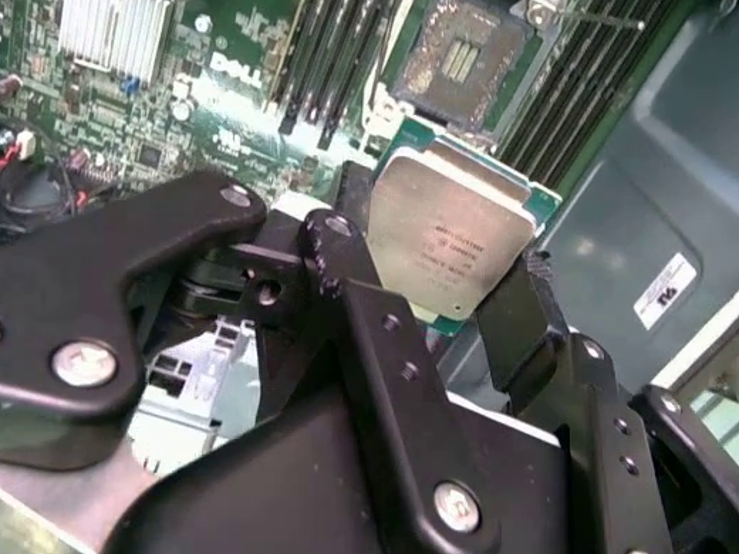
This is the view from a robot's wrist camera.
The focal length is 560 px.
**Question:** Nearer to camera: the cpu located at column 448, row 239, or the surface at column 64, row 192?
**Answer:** the cpu located at column 448, row 239

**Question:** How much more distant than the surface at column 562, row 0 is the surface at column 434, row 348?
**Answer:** 142 mm

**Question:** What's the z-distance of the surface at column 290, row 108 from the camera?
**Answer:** 285 mm

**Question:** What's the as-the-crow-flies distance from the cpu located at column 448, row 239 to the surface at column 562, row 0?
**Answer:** 180 mm

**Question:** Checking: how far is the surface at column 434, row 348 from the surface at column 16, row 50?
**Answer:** 298 mm

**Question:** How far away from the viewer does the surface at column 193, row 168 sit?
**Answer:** 317 mm

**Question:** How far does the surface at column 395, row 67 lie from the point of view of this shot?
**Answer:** 277 mm

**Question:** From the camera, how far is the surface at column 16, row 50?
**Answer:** 280 mm

